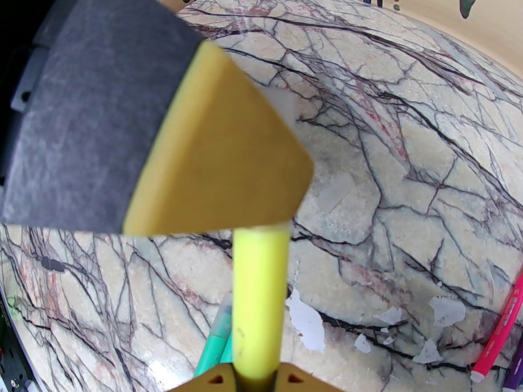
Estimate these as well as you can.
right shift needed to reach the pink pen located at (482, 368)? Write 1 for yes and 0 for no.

1

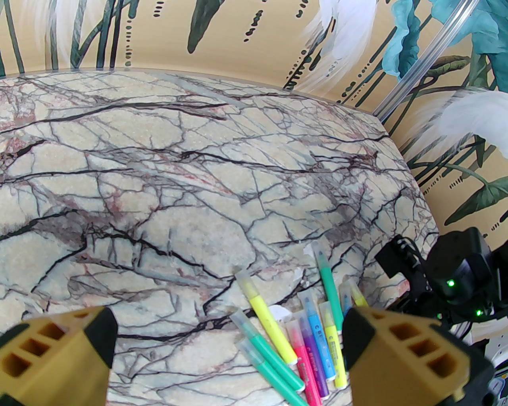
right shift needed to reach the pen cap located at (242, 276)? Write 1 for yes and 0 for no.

1

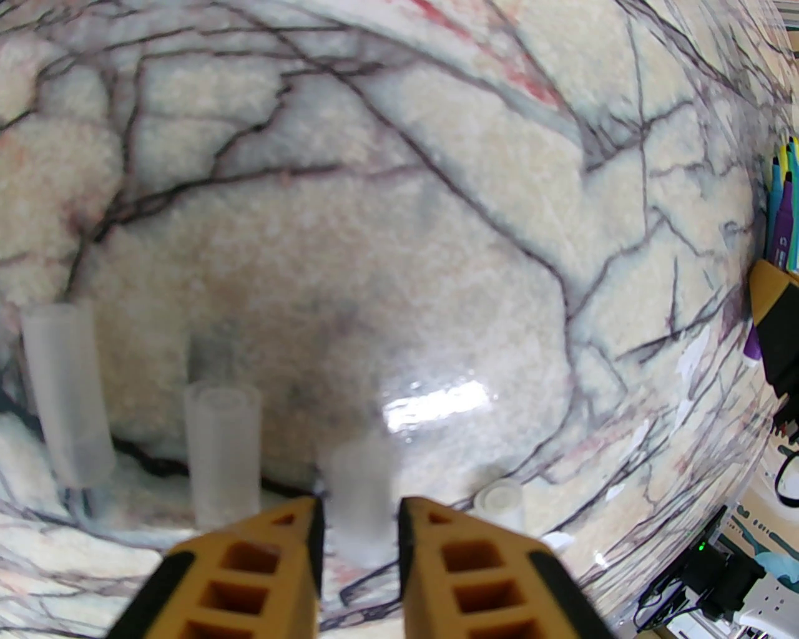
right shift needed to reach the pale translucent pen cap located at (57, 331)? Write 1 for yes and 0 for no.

0

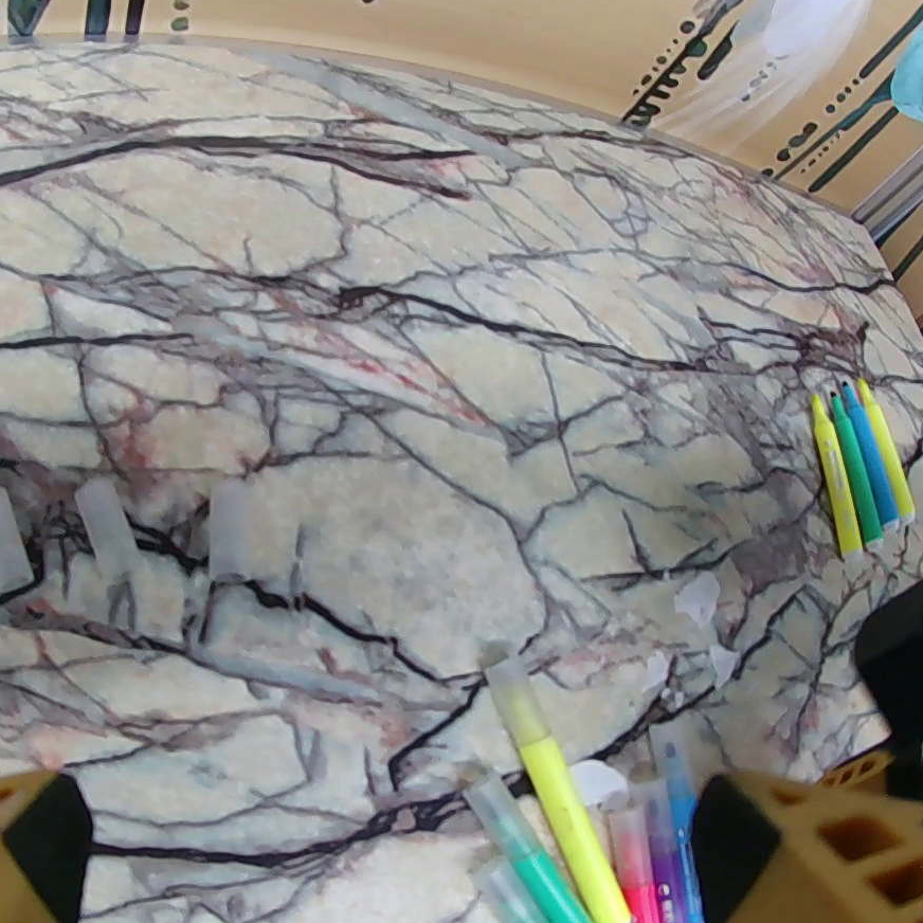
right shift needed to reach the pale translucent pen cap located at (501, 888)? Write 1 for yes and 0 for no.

1

